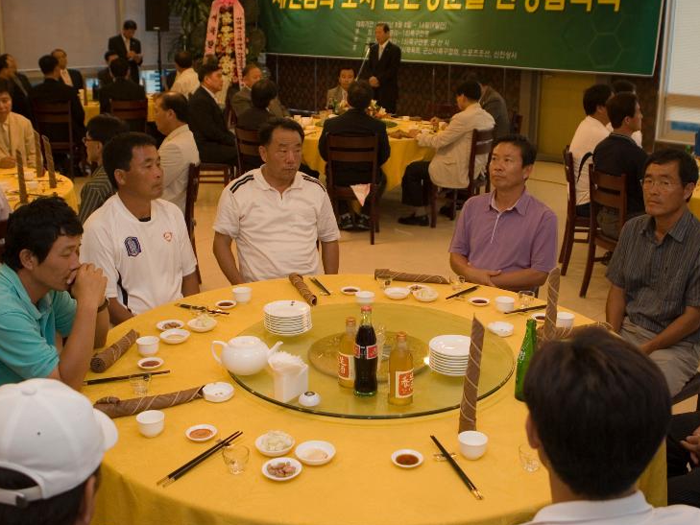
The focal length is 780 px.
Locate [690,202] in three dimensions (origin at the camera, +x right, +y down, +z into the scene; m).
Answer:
(2.24, -0.39, 5.03)

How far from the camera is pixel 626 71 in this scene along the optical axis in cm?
893

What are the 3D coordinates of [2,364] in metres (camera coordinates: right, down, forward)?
(-0.98, 0.28, 2.25)

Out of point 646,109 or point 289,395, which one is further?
point 646,109

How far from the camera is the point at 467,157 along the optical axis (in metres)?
6.67

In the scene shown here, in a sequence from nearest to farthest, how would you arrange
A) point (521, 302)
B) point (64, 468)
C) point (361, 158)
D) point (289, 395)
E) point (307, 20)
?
1. point (64, 468)
2. point (289, 395)
3. point (521, 302)
4. point (361, 158)
5. point (307, 20)

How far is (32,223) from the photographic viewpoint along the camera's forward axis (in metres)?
2.23

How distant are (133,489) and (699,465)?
1778 millimetres

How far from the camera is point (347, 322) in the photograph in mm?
2545

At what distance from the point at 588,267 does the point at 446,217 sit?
2290mm

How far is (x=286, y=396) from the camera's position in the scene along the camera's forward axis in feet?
7.10

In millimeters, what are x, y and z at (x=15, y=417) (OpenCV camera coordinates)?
(-502, 231, 1203)

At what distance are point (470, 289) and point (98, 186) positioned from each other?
2.10m

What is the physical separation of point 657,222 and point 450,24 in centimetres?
804

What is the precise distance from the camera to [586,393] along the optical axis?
120cm

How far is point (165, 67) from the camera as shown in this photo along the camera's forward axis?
14414 mm

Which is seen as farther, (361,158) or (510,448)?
(361,158)

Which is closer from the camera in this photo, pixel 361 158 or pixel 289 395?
pixel 289 395

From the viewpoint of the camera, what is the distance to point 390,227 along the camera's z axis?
7.15 metres

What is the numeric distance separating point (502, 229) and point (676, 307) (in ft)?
2.74

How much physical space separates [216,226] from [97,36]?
11.0m

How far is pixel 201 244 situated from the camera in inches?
255

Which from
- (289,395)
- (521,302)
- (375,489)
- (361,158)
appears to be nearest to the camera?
(375,489)
